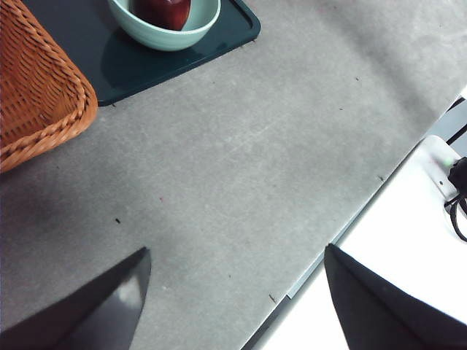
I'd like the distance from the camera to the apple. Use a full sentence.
The apple has a depth from the camera of 34.4 centimeters.
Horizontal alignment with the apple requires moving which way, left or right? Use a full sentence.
In the photo, the apple is found to the left of the gripper.
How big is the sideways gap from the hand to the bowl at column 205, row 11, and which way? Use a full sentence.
The lateral shift required before the jaws line up with the bowl is 3.9 centimeters left.
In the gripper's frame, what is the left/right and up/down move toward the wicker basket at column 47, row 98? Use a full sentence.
The horizontal and vertical correction to target the wicker basket is 16.6 centimeters left and 3.3 centimeters up.
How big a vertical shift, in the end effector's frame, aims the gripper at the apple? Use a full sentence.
To line the gripper up with the apple in its own frame, it must move 10.7 centimeters up.
